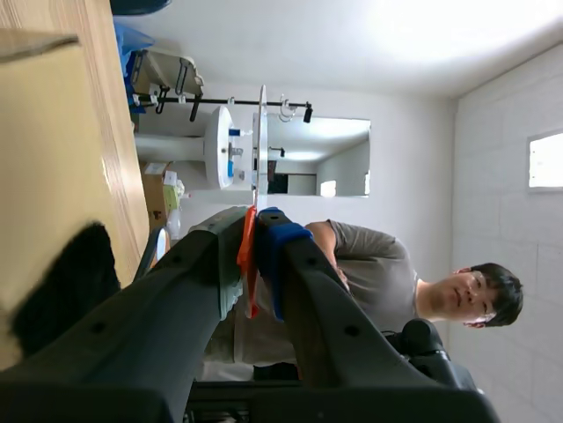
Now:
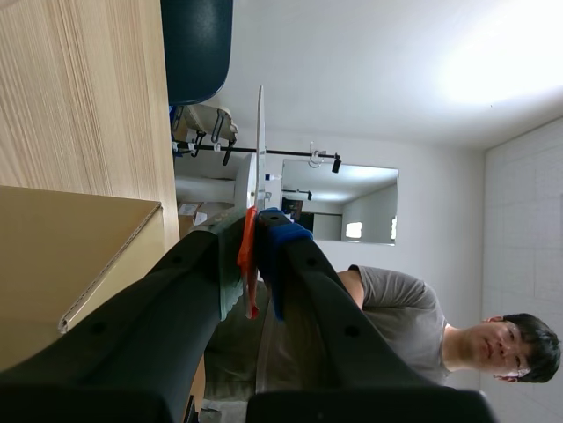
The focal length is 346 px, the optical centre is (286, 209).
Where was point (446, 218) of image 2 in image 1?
[417, 169]
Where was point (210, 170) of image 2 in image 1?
[177, 128]
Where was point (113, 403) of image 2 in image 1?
on the gripper
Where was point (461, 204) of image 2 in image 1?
[432, 154]
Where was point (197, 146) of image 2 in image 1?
[161, 99]
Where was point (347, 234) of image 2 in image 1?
[322, 193]
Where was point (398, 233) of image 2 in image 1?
[372, 188]
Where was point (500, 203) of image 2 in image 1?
[470, 151]
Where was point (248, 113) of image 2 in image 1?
[213, 64]
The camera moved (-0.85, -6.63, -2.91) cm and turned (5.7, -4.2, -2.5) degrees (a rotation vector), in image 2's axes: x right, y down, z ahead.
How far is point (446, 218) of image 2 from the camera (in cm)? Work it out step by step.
In image 1: (417, 169)
Lens distortion: small
Corrected for the turn = (417, 169) rotated by (-5.7, 4.2, 2.5) degrees = (447, 209)
Shift in y = 209 − 218 = -9 px, too small to triangulate
Depth by eye ≈ 249.6 cm
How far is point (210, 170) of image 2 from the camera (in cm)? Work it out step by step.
In image 1: (177, 128)
Lens distortion: small
Corrected for the turn = (177, 128) rotated by (-5.7, 4.2, 2.5) degrees = (209, 161)
Shift in y = 161 − 170 = -9 px, too small to triangulate
Depth by eye ≈ 249.7 cm
